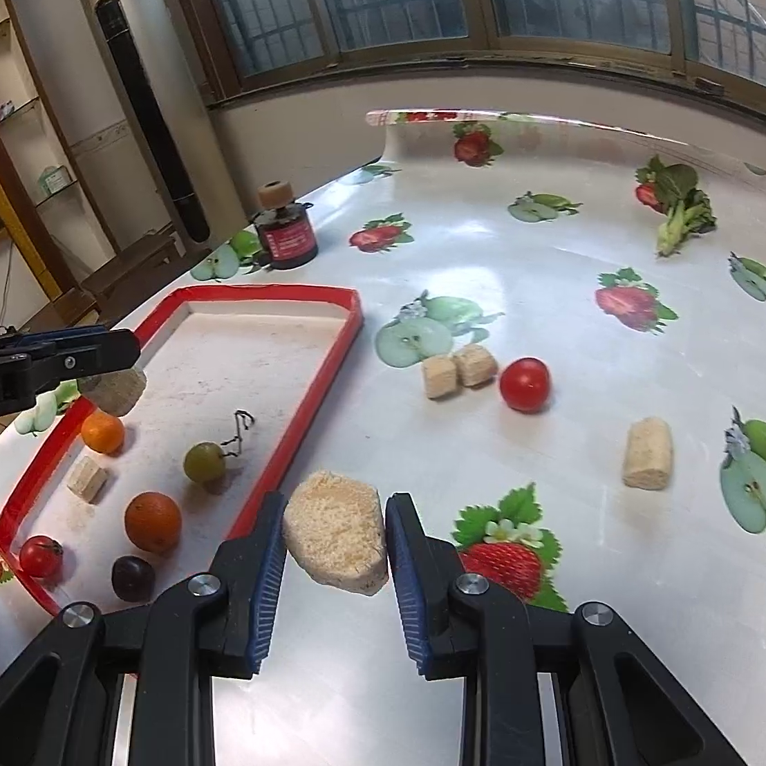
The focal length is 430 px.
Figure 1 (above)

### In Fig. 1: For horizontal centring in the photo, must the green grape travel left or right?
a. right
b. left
a.

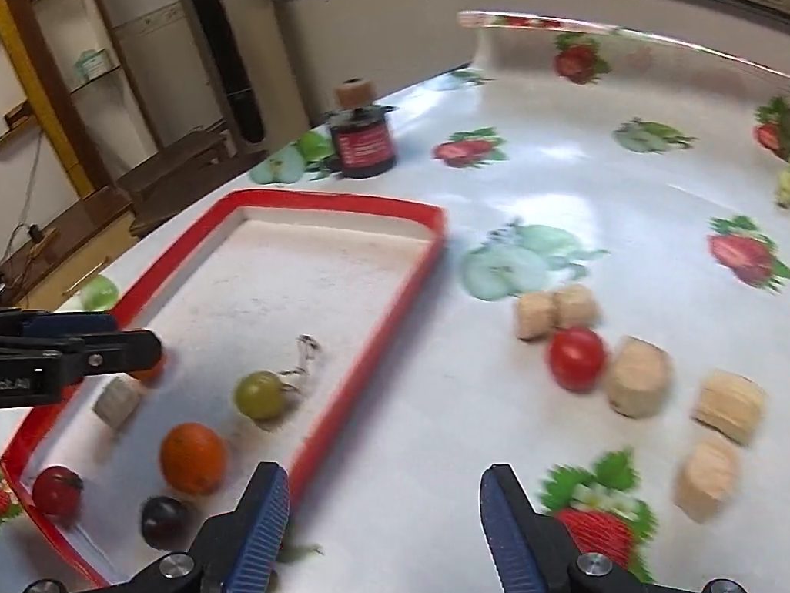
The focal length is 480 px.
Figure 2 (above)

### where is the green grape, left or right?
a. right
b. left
b.

